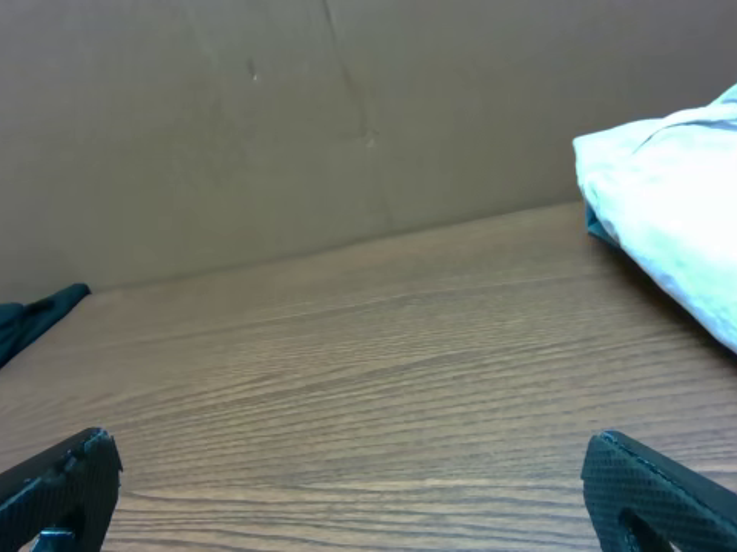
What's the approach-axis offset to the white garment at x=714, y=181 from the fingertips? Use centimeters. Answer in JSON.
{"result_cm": 27}
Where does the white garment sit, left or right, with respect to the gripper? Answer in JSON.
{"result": "right"}
